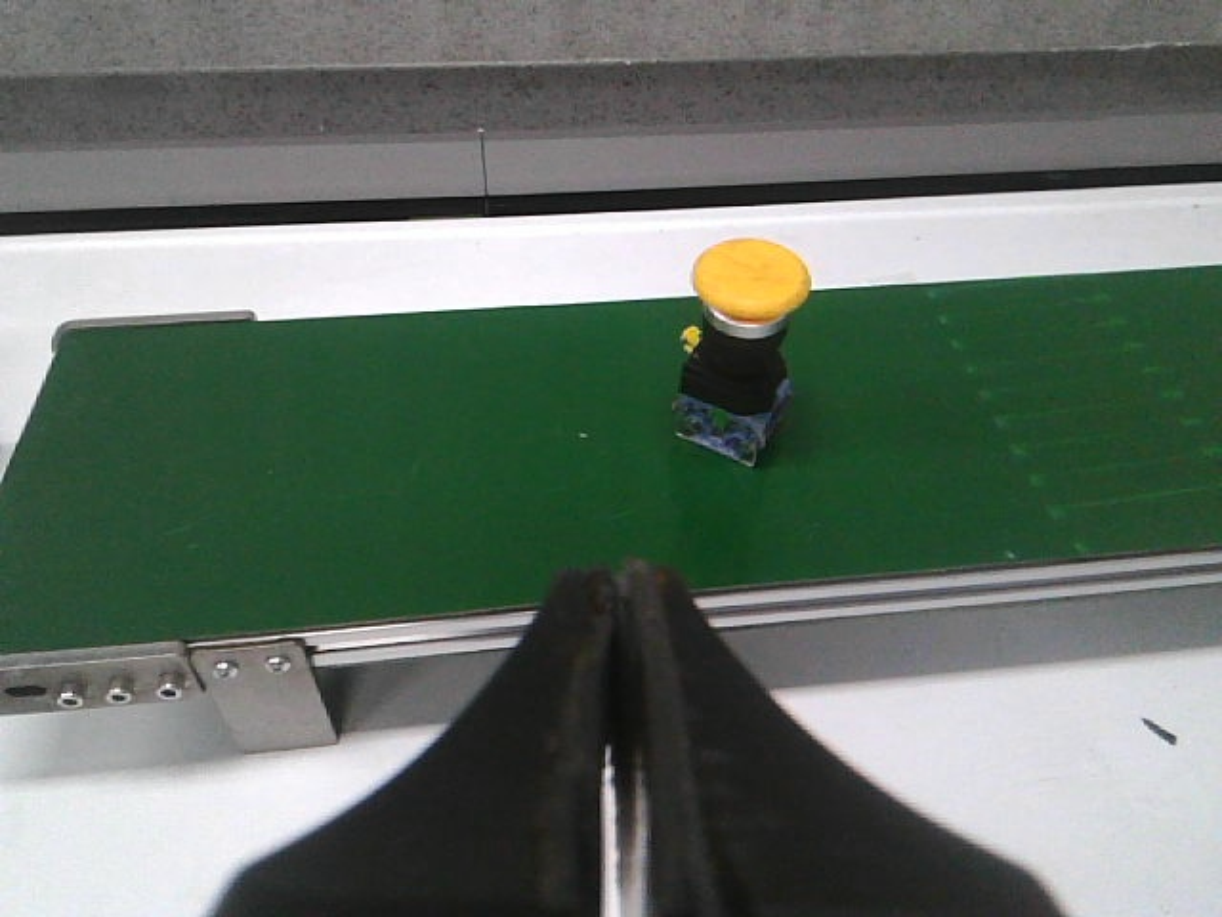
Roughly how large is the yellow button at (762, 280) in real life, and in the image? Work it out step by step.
Actual size ≈ 3.7 cm
Edge pixels: (694, 280), (810, 280)
Size in pixels = 810 − 694 = 116 px
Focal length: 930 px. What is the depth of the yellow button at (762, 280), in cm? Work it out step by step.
Distance from the camera = focal length × actual size ÷ size in pixels = 930 × 3.7 ÷ 116 = 29.7 cm
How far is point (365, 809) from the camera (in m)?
0.067
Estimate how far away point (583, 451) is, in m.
0.344
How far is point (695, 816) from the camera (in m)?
0.068
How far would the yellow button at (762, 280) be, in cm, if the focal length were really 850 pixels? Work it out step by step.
Distance from the camera = focal length × actual size ÷ size in pixels = 850 × 3.7 ÷ 116 = 27.1 cm
